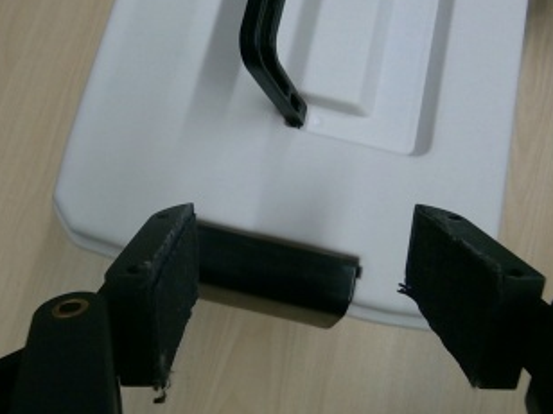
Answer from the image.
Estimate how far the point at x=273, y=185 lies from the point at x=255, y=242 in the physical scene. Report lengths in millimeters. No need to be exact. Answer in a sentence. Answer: The point at x=273, y=185 lies at a distance from the point at x=255, y=242 of about 23 millimetres.
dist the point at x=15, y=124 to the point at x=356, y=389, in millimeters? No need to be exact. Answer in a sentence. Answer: The direct distance between the point at x=15, y=124 and the point at x=356, y=389 works out to 330 millimetres.
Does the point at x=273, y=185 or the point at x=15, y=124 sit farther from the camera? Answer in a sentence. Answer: Of the point at x=273, y=185 and the point at x=15, y=124, the more remote from the camera is the point at x=15, y=124.
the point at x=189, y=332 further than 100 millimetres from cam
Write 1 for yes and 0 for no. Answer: 1
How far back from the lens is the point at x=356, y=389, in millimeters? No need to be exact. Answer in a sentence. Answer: From the lens, the point at x=356, y=389 is about 276 millimetres away.
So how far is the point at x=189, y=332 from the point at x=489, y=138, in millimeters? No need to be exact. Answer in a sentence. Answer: The point at x=189, y=332 and the point at x=489, y=138 sit about 225 millimetres from each other.
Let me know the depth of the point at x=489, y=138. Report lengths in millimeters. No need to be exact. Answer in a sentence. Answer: In camera coordinates, the point at x=489, y=138 has a depth of 155 millimetres.
